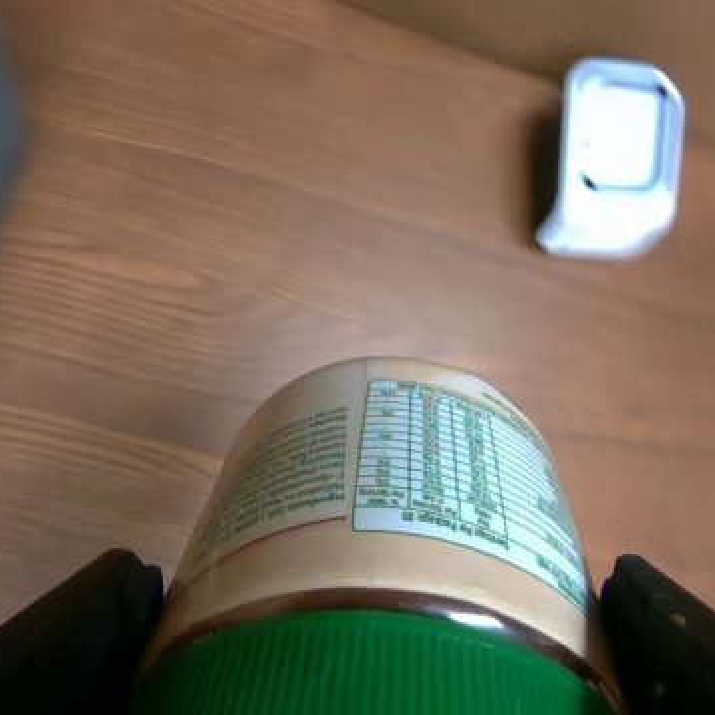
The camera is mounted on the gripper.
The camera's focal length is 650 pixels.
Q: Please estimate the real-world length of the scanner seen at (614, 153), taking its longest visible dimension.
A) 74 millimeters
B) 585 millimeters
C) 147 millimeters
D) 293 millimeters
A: C
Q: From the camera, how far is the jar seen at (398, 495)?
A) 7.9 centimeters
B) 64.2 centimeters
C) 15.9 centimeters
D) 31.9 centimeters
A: A
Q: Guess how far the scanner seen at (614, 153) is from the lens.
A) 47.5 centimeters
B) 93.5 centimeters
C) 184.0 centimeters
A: A
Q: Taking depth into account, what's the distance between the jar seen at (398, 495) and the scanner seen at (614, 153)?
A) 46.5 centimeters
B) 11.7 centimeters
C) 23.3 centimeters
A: A
